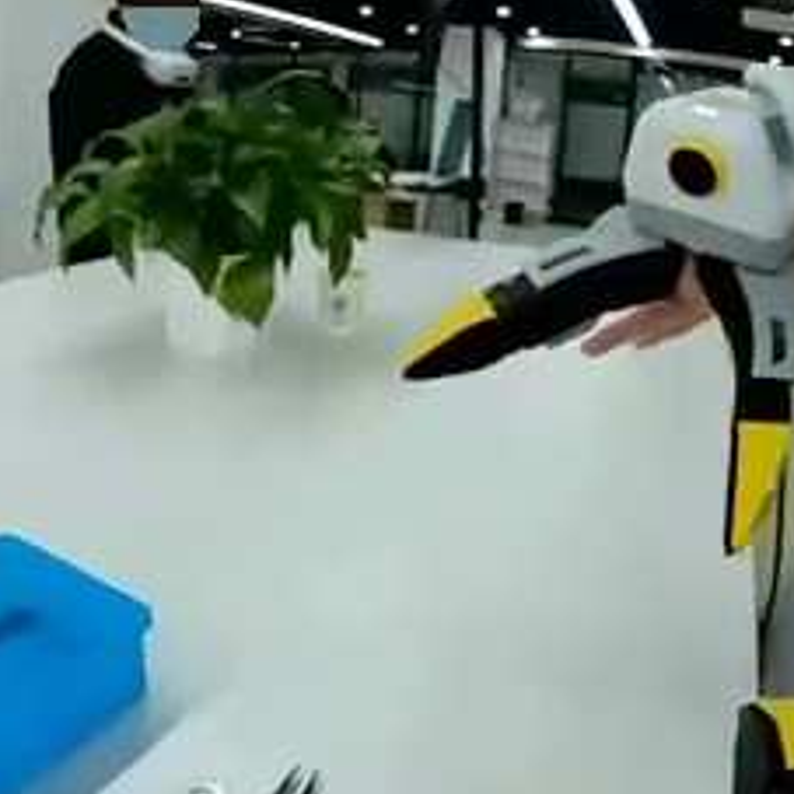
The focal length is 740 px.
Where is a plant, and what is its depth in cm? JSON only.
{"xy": [215, 183], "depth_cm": 72.8}
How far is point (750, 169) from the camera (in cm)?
24.6
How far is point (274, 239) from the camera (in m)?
0.770
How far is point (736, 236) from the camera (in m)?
0.268
